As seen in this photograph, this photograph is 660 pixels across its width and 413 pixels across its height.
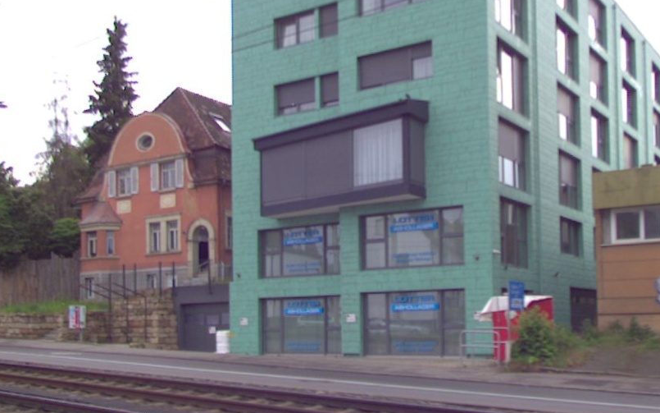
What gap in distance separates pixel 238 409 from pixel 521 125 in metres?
23.2

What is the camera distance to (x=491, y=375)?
21618 millimetres

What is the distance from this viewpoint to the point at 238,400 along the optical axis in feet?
45.0

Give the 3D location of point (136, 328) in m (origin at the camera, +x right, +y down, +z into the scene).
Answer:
(-9.33, 5.69, 39.12)

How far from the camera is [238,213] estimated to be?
121 ft

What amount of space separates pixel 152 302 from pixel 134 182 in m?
9.08

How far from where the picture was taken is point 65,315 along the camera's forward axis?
42024 millimetres

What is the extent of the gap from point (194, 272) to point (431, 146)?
18.2 meters

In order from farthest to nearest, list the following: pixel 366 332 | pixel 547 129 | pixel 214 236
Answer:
pixel 214 236, pixel 547 129, pixel 366 332

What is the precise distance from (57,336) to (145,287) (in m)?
8.09

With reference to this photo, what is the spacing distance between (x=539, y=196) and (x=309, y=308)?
10.4 m

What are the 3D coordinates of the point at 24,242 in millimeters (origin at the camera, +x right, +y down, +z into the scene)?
(-17290, 2019, 46296)

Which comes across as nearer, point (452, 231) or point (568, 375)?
point (568, 375)

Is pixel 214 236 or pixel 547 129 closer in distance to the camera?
pixel 547 129

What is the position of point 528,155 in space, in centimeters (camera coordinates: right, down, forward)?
(785, -192, 3270)

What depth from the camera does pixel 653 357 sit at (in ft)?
71.3

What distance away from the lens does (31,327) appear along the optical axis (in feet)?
131

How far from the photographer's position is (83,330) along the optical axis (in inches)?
1474

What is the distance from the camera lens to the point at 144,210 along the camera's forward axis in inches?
1817

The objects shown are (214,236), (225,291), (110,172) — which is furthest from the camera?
(110,172)

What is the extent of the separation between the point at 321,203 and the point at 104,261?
19552 millimetres

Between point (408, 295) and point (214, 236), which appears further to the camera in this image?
point (214, 236)

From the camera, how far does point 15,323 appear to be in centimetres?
4119
